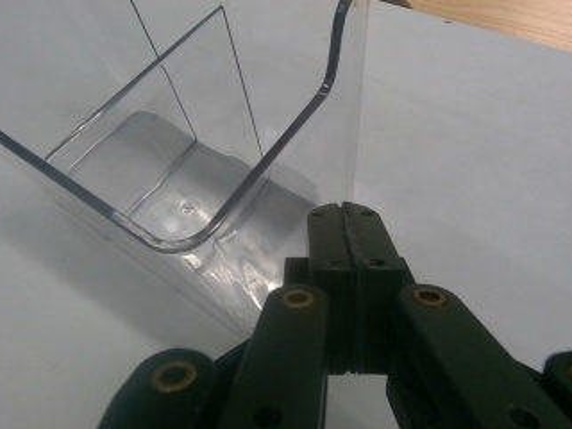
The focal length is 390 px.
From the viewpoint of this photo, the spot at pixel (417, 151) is 0.170 metres away.
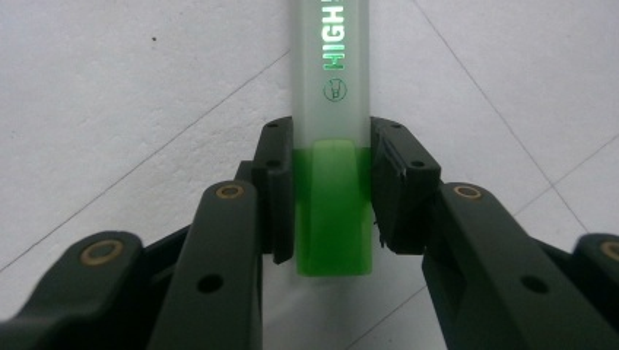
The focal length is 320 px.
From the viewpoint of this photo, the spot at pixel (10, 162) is 0.106 metres away.
